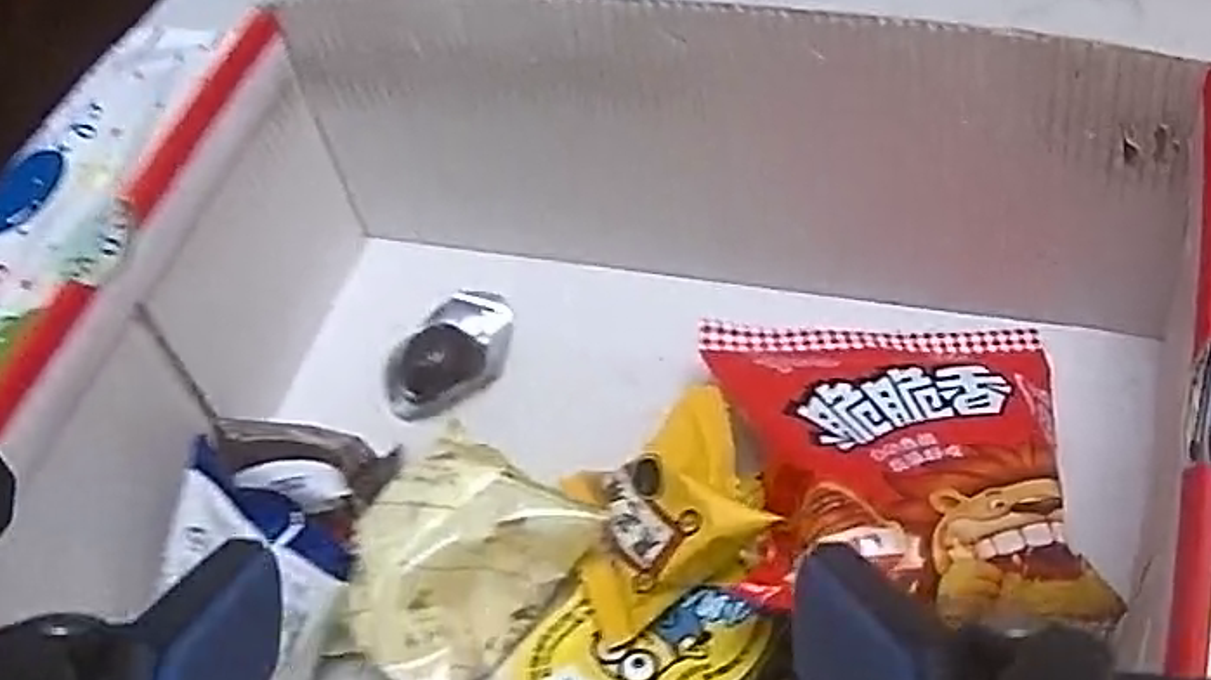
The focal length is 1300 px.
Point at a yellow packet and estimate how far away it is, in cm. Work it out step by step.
Position in the image: (679, 505)
Endpoints: (576, 576), (736, 460)
Apparent size = √((736 − 576)² + (576 − 460)²) = 198 px
True size ≈ 5.2 cm
Distance from the camera = focal length × true size / apparent size = 1300 × 5.2 / 198 = 34.1 cm
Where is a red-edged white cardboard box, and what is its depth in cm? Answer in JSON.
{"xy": [632, 169], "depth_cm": 39.1}
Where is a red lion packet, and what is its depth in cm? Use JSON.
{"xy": [911, 450], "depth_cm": 31.4}
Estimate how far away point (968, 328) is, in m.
0.377
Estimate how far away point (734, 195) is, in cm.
38.2
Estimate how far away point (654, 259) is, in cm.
41.6
